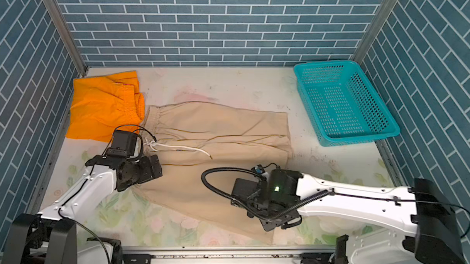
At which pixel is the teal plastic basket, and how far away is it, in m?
(342, 109), 1.107 m
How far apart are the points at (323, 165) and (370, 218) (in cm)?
51.0
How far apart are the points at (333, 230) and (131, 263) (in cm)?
57.7
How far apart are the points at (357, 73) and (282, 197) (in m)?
0.785
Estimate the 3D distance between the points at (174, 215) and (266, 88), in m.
0.616
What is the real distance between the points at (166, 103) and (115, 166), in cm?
51.2
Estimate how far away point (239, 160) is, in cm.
94.4
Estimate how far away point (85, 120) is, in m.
1.021
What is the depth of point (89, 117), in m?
1.020
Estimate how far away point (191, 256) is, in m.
0.786
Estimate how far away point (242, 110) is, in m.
1.092
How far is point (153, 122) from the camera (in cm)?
103.3
